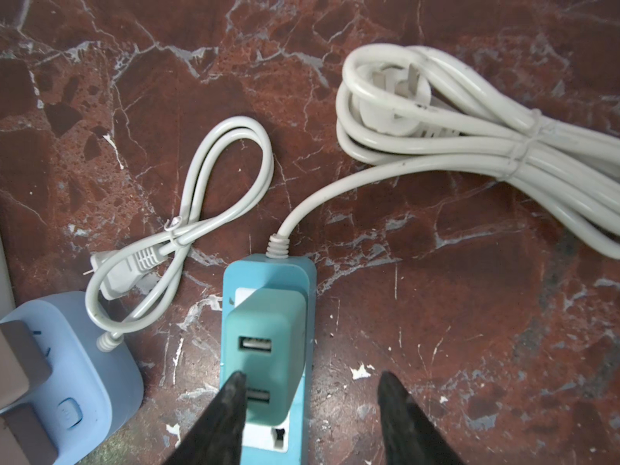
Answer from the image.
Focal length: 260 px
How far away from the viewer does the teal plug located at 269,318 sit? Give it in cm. That's 10.3 centimetres.
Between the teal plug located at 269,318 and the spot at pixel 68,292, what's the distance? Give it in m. 0.172 metres or so.
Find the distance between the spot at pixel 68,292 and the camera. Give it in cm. About 18.2 centimetres from the camera.
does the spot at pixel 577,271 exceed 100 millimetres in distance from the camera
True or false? true
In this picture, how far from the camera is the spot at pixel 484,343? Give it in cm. 15.7 centimetres or so.
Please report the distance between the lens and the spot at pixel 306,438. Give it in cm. I'd say 16.0 centimetres.
